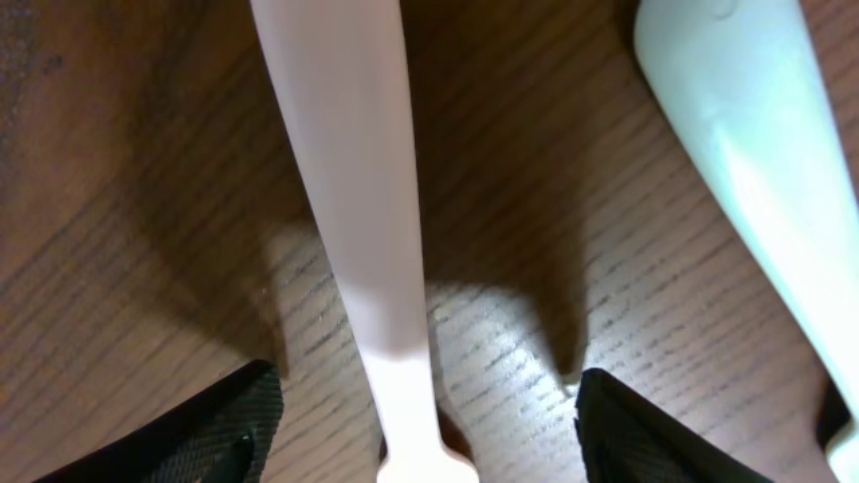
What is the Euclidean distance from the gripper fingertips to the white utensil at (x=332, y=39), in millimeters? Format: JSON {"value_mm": 73}
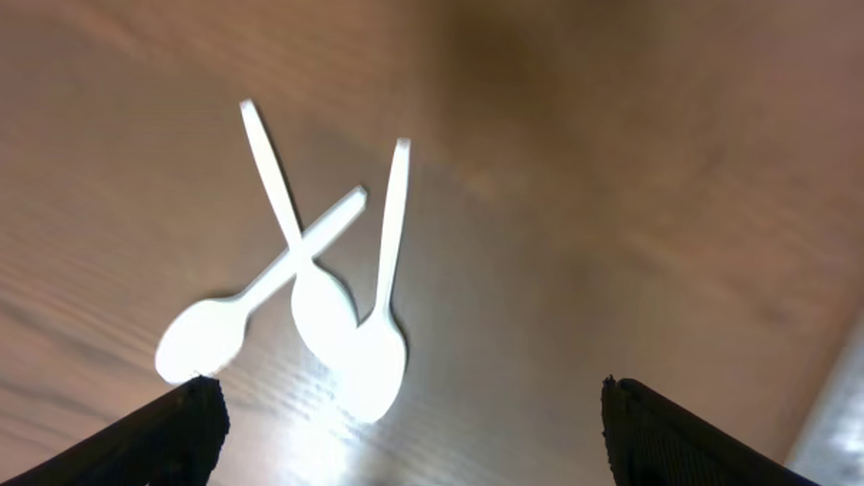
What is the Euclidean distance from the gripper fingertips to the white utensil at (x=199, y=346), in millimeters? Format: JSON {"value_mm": 238}
